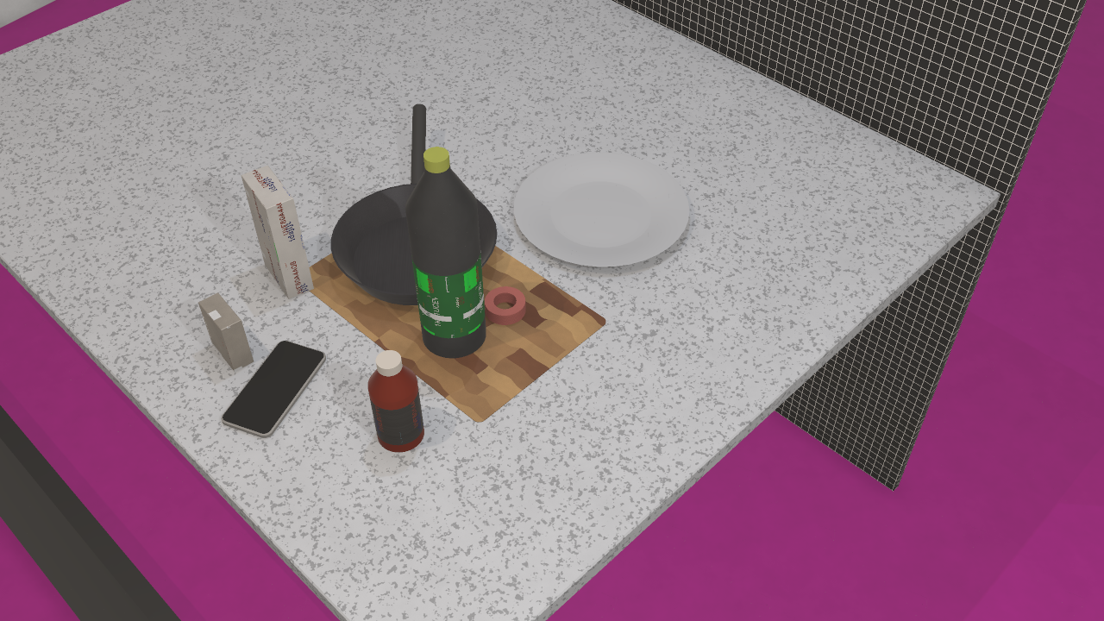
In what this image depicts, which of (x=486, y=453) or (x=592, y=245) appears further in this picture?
(x=592, y=245)

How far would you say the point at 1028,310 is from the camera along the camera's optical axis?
2.64 meters

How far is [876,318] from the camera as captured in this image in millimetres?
2050

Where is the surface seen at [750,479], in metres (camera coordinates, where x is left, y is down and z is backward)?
(-0.420, 0.358, -2.302)

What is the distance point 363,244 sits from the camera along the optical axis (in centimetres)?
162.5

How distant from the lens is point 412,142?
1712 mm

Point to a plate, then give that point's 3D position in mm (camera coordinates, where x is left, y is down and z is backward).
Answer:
(601, 209), at (-76, -156, -1681)

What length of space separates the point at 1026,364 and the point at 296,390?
5.924 ft

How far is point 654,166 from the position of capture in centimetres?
173.1

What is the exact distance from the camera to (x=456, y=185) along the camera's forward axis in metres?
1.30

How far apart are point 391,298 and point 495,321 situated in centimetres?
14.9

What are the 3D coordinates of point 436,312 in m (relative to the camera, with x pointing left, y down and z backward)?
(0.149, 0.003, -1.412)

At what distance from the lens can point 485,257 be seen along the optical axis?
5.156 feet

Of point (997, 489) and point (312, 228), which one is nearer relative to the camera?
point (312, 228)

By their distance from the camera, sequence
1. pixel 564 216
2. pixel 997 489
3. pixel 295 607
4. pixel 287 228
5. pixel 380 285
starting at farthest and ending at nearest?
pixel 997 489
pixel 295 607
pixel 564 216
pixel 380 285
pixel 287 228

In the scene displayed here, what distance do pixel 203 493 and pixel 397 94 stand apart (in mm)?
968

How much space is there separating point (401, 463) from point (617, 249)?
476 mm

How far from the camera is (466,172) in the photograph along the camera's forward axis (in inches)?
68.96
